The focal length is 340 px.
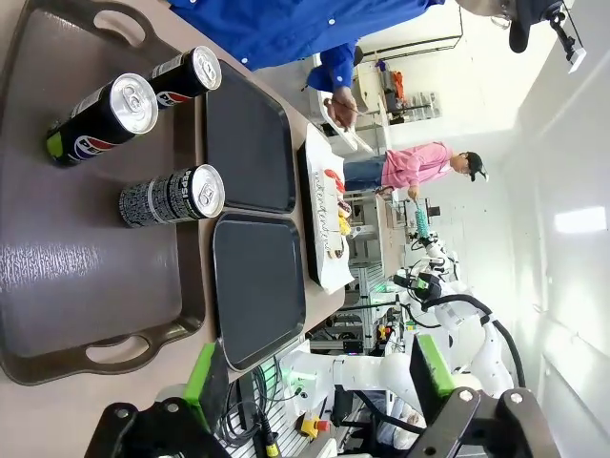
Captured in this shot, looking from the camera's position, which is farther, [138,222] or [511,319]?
[511,319]

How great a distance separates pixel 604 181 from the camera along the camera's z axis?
222.9cm

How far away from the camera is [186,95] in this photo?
328mm

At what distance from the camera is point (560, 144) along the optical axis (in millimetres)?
2952

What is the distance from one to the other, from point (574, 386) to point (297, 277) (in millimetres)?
3483

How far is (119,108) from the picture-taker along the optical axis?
0.694 feet

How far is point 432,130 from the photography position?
15.155 ft

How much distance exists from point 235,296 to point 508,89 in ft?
15.169

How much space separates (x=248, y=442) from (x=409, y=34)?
172.68 inches

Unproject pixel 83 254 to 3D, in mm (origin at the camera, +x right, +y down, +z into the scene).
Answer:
(-228, 7, 292)

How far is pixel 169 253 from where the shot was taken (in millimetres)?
415

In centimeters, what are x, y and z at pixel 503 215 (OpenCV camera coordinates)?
(274.6, -45.3, 439.5)

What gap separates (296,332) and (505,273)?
4.570 meters

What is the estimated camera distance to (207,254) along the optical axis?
1.622 feet

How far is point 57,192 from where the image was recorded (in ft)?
0.867

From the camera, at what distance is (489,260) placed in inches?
176.56

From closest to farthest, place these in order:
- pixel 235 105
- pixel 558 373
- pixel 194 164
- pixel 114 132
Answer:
pixel 114 132 < pixel 194 164 < pixel 235 105 < pixel 558 373

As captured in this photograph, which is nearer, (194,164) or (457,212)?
(194,164)

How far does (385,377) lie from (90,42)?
3.514 ft

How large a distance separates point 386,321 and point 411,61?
3.274 m

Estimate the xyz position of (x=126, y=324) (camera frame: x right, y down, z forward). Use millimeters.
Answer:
(-205, 86, 336)

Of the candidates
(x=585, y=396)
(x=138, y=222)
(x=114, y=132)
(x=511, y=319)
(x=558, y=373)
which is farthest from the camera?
(x=511, y=319)

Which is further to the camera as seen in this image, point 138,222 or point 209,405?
point 138,222
